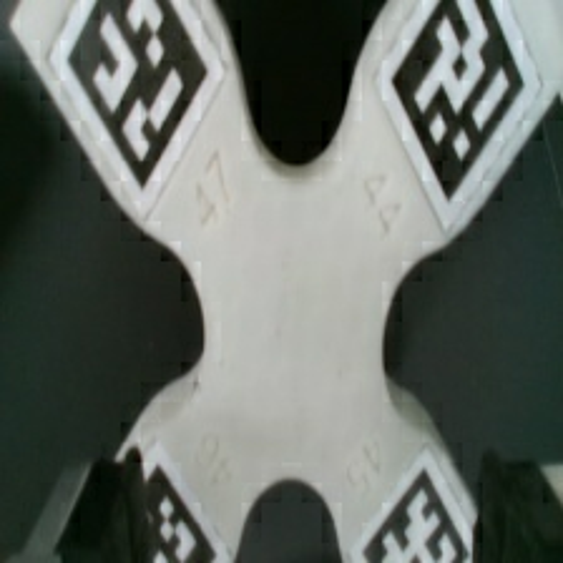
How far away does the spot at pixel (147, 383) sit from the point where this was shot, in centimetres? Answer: Approximately 13.1 centimetres.
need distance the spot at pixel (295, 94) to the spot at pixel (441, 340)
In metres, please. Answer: Best guess: 0.066 metres.
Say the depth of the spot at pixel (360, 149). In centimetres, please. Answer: About 8.0 centimetres.
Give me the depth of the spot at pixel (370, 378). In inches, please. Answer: Depth: 3.5 inches.
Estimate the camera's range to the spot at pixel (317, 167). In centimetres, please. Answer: It's about 8.2 centimetres away.
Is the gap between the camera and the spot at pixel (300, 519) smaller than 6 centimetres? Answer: no
